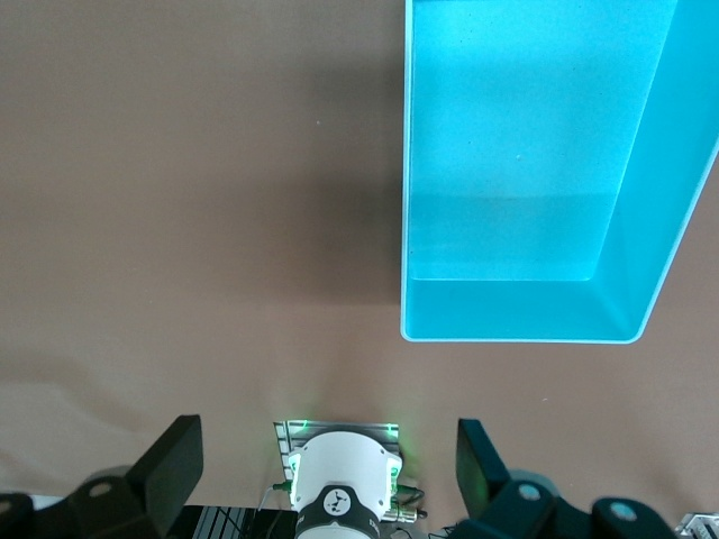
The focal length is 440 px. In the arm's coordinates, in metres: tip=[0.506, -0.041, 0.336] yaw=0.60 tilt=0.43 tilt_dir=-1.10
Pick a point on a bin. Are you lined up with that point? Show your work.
Bin: pixel (517, 310)
Spot straight below the gripper: (367, 162)
Gap right in the image ≈ 0.166 m
Gap up in the image ≈ -0.146 m
Image right, in the arm's axes = (cos(yaw), sin(yaw)) = (cos(0.60), sin(0.60)) = (0.825, 0.565)
Image up, in the arm's axes = (-sin(yaw), cos(yaw)) = (-0.565, 0.825)
Move = gap right · image right + gap up · image up = 0.166 · (0.825, 0.565) + (-0.146) · (-0.565, 0.825) = (0.219, -0.027) m
Goal = tip + move = (0.506, -0.041) + (0.219, -0.027) = (0.725, -0.068) m
Length of the move = √(0.219² + (-0.027)²) = 0.221 m
Lined up (within 0.02 m)? 0.221 ≥ 0.02, so no
